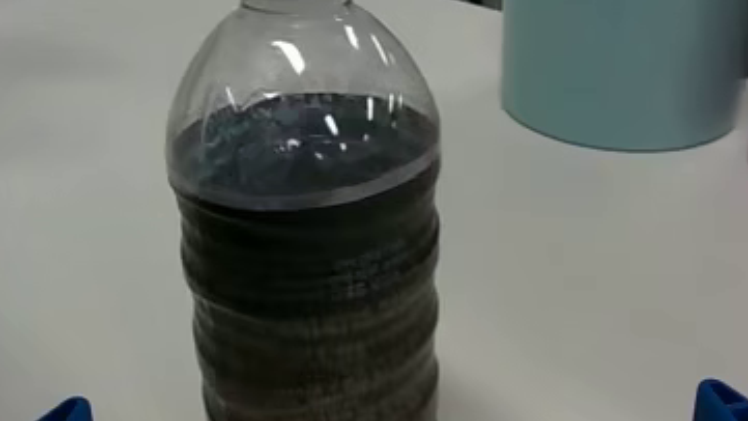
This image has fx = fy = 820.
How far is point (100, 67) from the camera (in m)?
0.61
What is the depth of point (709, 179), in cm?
44.0
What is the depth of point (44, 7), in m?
0.76
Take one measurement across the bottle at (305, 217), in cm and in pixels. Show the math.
Real span ≈ 6.3 cm
Edges: (181, 217), (438, 217)
Span in the image = 438 - 181 = 257 px
